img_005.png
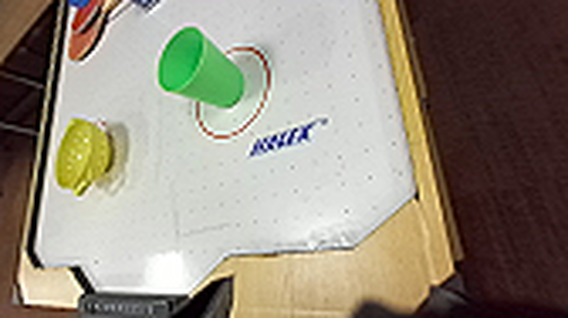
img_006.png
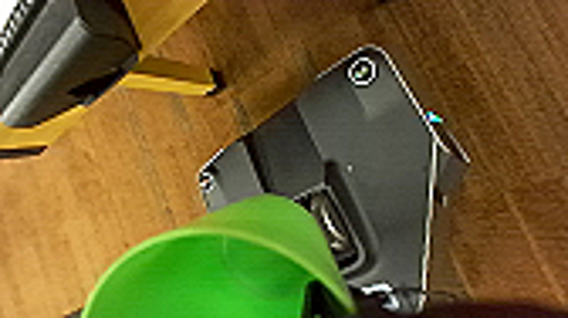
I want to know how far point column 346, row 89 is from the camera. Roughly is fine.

The depth is 0.66 m.

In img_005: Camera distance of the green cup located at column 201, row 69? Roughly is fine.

The depth is 0.32 m.

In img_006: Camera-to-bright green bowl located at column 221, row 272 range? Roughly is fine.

The bright green bowl located at column 221, row 272 sits about 0.17 m away.

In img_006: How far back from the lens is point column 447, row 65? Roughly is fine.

Roughly 0.80 m from the viewpoint.

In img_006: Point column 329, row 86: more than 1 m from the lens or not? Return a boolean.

False

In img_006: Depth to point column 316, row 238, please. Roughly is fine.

Looks like 0.15 m.

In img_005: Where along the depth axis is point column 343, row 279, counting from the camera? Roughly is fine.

0.26 m or so.

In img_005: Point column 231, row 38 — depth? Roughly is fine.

That's 0.42 m.

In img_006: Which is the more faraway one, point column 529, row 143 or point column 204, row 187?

Point column 204, row 187 is farther.

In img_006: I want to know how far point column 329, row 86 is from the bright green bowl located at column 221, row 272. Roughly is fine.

About 0.57 m apart.

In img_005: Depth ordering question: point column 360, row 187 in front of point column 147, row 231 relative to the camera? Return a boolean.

True

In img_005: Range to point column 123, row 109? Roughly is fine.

I'd estimate 0.54 m.

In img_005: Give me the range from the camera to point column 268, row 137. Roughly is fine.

0.34 m, roughly.

